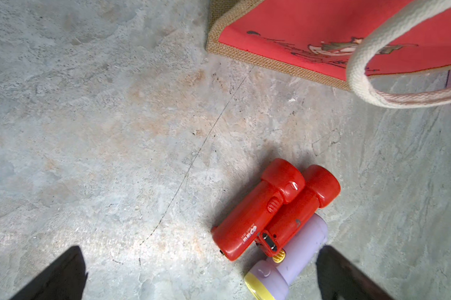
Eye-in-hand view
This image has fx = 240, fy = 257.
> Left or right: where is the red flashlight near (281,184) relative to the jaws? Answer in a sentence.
To bring the tool in line with the red flashlight near (281,184), nudge it right.
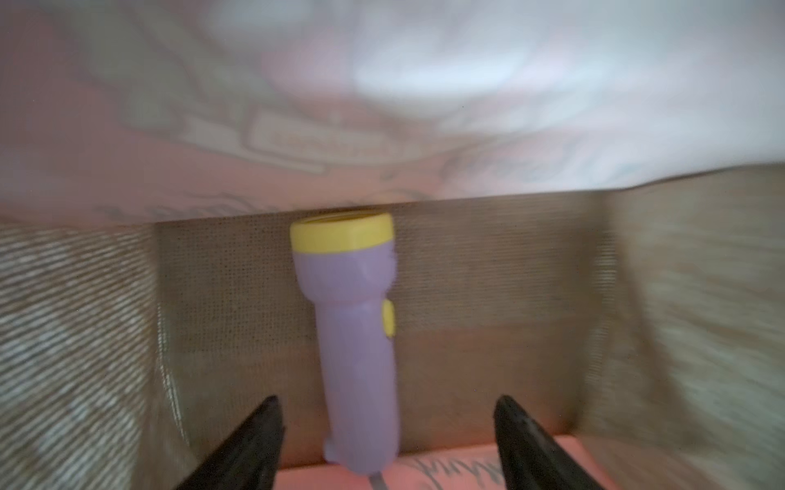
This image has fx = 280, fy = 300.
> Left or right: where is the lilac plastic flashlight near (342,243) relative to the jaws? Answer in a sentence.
To bring the tool in line with the lilac plastic flashlight near (342,243), nudge it left.
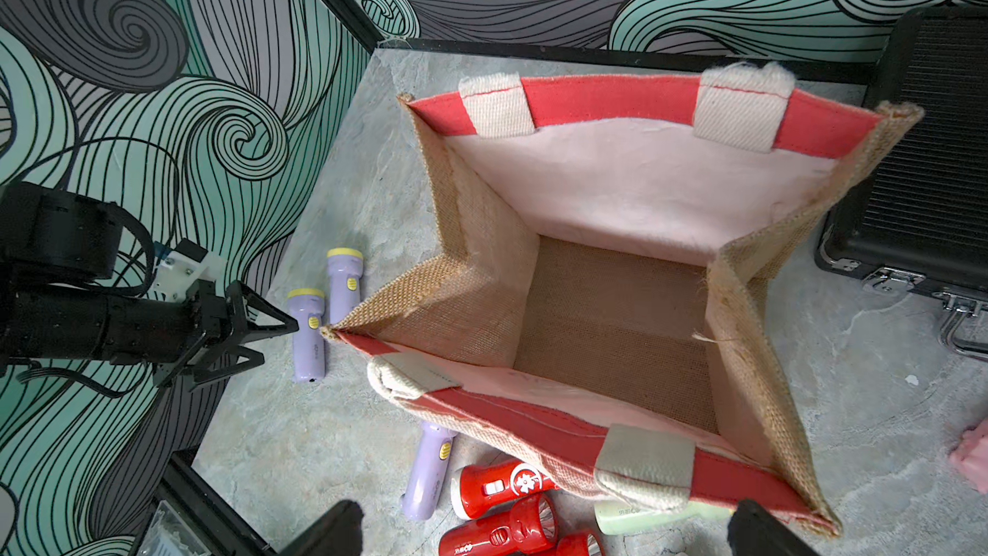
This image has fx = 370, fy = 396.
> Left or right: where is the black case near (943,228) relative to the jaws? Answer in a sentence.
To bring the tool in line with the black case near (943,228), nudge it right.
